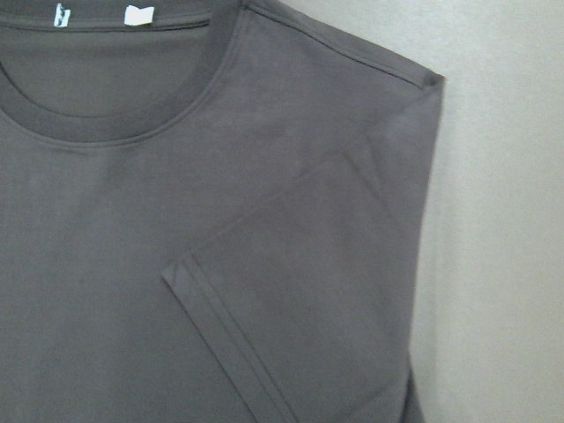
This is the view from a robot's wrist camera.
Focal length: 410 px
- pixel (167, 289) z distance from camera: 263 mm.
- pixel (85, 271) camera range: 269 mm.
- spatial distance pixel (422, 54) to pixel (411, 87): 23 mm.
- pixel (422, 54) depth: 261 mm.
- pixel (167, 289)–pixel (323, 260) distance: 102 mm.
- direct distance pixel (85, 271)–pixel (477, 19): 302 mm.
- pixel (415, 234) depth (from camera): 255 mm.
